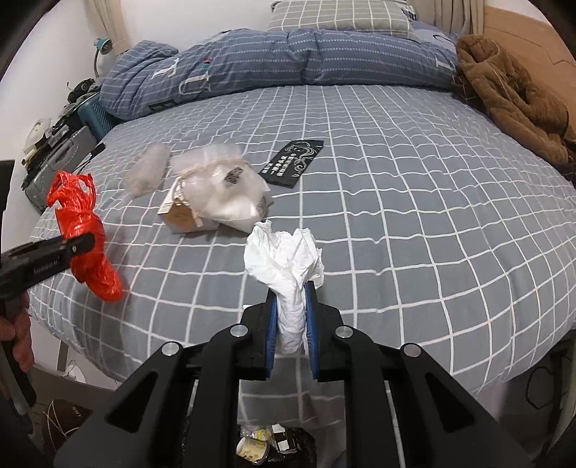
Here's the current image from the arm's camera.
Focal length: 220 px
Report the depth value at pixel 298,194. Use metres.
0.272

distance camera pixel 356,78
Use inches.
23.9

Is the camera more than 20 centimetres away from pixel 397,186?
Yes

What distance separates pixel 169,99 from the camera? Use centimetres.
69.7

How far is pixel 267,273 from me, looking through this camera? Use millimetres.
113

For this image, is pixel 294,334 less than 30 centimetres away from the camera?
Yes

